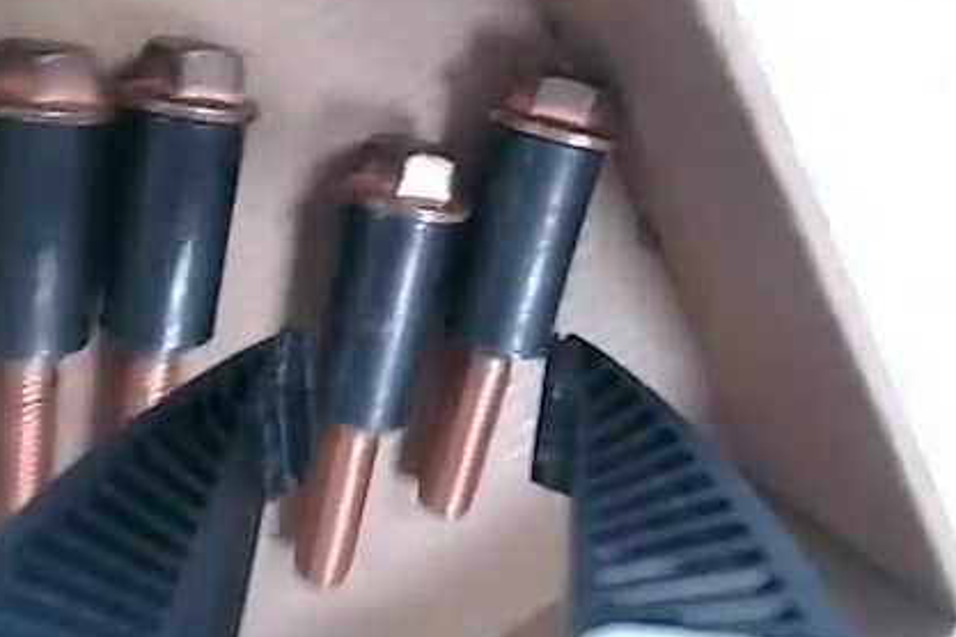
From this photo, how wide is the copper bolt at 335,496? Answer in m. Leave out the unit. 0.010
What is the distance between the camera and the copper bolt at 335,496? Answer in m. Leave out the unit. 0.167
